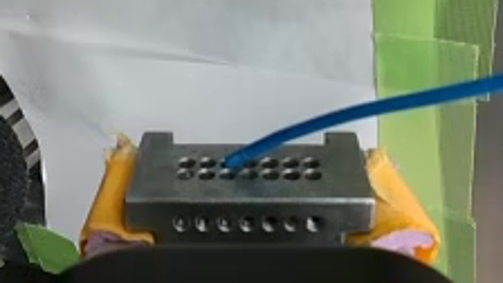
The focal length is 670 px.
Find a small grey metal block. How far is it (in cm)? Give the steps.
Pixel: (295, 201)
Endpoints: (131, 188), (369, 188)
Span in pixels = 369 − 131 = 238 px
True span ≈ 3.8 cm
Distance from the camera = focal length × true span / span in pixels = 670 × 3.8 / 238 = 10.7 cm
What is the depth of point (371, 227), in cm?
10.6
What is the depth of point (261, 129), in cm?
33.3
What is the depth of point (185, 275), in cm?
7.5
